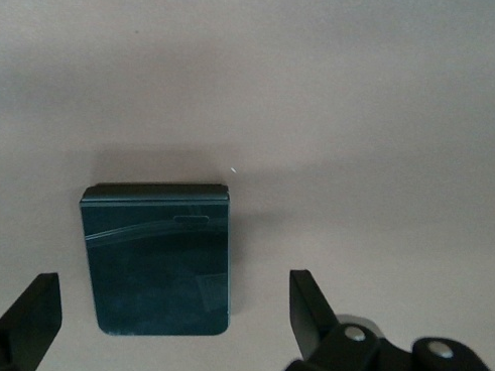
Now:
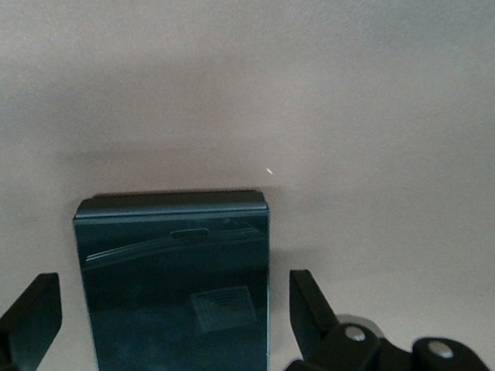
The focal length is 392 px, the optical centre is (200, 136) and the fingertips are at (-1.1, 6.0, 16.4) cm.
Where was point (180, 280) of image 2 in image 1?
[163, 254]
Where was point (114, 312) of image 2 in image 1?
[111, 280]
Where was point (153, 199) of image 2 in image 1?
[143, 189]
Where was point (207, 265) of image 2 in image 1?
[183, 242]
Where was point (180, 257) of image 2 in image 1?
[164, 237]
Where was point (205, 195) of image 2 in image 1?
[183, 187]
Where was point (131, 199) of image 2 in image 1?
[126, 188]
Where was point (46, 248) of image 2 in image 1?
[58, 224]
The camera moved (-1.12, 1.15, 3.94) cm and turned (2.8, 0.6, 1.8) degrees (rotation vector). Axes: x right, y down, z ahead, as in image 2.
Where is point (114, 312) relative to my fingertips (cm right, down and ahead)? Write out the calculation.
In image 1: (111, 280)
Lens distortion: small
Without the rotation = (111, 280) rotated by (-2.8, -0.6, -1.8) degrees = (110, 305)
Parallax in y = 305 − 312 = -7 px, too small to triangulate
Estimated depth ≈ 15.0 cm
Right of the camera = (x − centre x) × depth / focal length = (114 − 200) × 15.0 / 392 = -3.3 cm
Down from the camera = (y − centre y) × depth / focal length = (312 − 136) × 15.0 / 392 = 6.7 cm
From the fingertips = (right, down, depth) − fingertips = (-3.3, 6.7, 15.0) − (-1.1, 6.0, 16.4) = (-2.2, 0.7, -1.4) cm
If I closed now, would that point be between the fingertips? maybe
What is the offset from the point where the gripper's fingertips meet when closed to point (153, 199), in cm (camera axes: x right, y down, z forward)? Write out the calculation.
In image 1: (143, 189)
Lens distortion: small
Without the rotation = (143, 189) rotated by (-2.8, -0.6, -1.8) degrees = (140, 211)
Parallax in x = 140 − 153 = -13 px
Pixels from centre = 140 − 200 = -60 px
Depth = (focal length × move right − pixels from centre × move ahead) / parallax = (392 × (-1.12) − (-60) × 3.94) / (-13) = (-439.04 − (-236.4)) / (-13) = -202.64 / (-13) = 15.6 cm
Right of the camera = (x − centre x) × depth / focal length = (153 − 200) × 15.6 / 392 = -1.9 cm
Down from the camera = (y − centre y) × depth / focal length = (199 − 136) × 15.6 / 392 = 2.5 cm
From the fingertips = (right, down, depth) − fingertips = (-1.9, 2.5, 15.6) − (-1.1, 6.0, 16.4) = (-0.8, -3.5, -0.8) cm
If I closed now, would that point be between the fingertips? no
